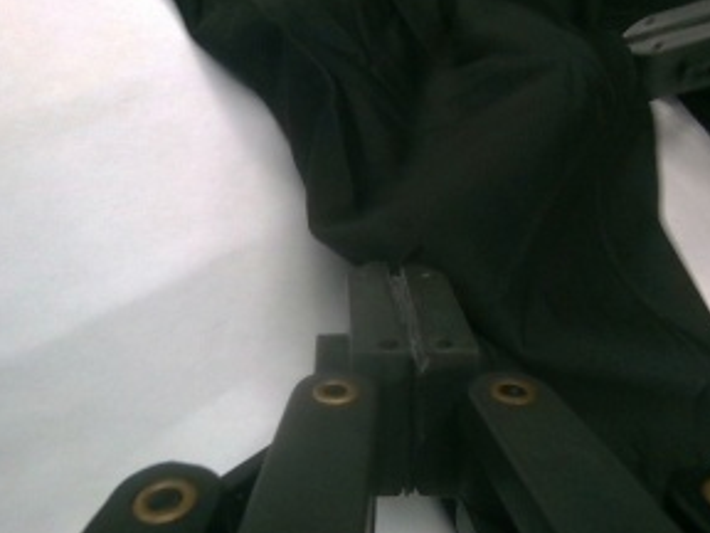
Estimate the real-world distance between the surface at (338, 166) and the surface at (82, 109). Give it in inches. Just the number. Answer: 3.0
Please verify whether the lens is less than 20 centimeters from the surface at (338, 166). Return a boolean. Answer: true
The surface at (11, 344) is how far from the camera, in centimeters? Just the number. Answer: 12.2
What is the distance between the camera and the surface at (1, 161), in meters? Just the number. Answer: 0.140
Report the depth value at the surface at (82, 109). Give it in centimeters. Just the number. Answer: 15.4
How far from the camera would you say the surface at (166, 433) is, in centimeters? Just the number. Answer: 12.4
